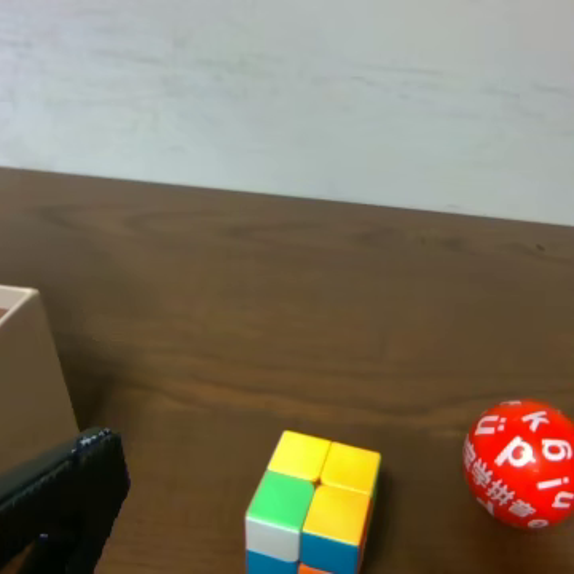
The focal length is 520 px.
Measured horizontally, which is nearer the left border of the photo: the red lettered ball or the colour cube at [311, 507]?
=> the colour cube
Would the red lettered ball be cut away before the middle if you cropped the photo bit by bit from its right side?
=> yes
